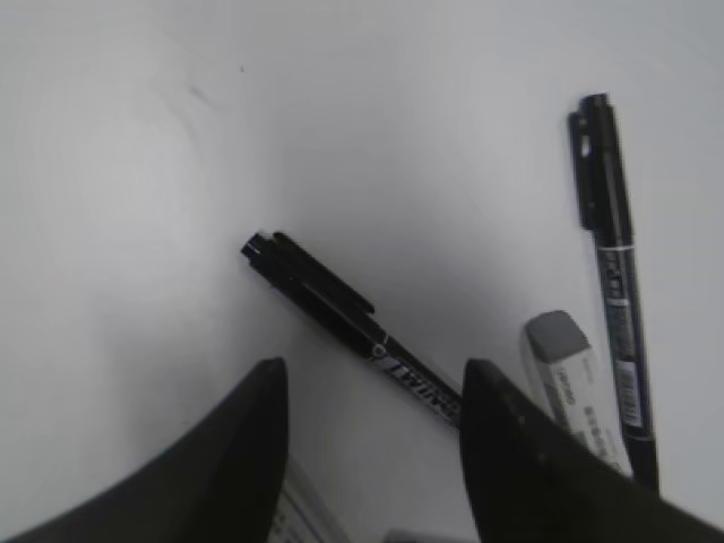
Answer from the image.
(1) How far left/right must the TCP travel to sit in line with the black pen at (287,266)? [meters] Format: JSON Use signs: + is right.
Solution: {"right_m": -0.025}
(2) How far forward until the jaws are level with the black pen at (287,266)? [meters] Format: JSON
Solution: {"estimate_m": 0.053}
